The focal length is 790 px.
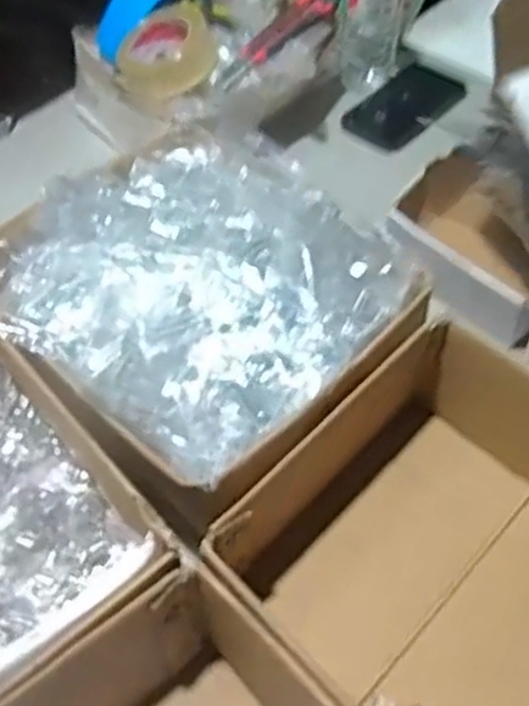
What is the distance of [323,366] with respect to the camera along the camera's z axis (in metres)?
0.621

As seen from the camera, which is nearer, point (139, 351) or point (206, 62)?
point (139, 351)

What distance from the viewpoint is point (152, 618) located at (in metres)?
0.510

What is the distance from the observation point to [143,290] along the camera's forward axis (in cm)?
62.2

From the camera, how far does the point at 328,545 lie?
0.639 m

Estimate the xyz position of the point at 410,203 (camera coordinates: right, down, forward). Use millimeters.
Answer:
(152, -159, 832)

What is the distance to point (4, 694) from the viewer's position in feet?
1.534

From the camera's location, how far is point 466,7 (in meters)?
1.193

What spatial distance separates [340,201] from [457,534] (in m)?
0.391

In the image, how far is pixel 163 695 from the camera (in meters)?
0.574

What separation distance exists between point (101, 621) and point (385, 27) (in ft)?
2.422

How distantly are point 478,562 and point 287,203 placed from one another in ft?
1.038

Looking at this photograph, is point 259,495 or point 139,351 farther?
point 139,351

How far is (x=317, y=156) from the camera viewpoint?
0.912m

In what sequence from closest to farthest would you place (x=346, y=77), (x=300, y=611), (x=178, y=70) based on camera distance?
(x=300, y=611) → (x=178, y=70) → (x=346, y=77)

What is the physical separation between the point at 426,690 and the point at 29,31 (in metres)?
0.993

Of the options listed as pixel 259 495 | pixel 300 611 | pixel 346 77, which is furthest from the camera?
pixel 346 77

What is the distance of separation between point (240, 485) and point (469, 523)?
209 millimetres

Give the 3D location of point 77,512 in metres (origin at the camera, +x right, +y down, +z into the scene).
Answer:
(-0.146, 0.122, 0.617)

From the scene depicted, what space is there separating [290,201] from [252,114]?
0.224m

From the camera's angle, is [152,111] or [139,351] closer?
[139,351]

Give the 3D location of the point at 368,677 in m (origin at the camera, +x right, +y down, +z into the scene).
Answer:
(0.070, 0.222, 0.585)

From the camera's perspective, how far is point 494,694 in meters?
0.592
